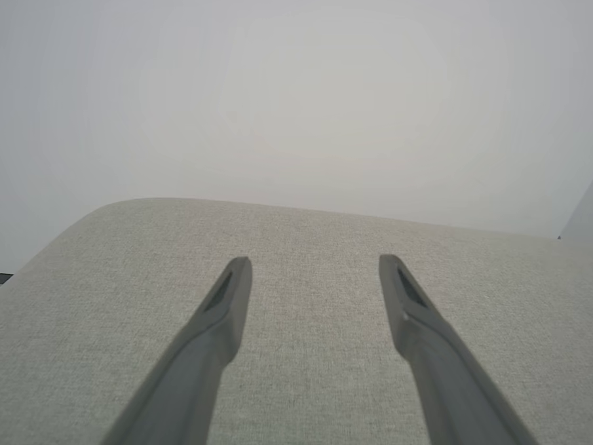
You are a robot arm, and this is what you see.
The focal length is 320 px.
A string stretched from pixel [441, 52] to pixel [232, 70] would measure 35.9 centimeters.
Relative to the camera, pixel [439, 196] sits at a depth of 65.2 centimeters.
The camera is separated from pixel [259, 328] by 26.4 centimeters.
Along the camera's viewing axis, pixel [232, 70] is 54.5 centimeters out.
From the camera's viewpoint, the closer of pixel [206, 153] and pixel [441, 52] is pixel [441, 52].
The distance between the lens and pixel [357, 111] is 57.2 centimeters.
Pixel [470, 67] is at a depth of 53.1 centimeters.
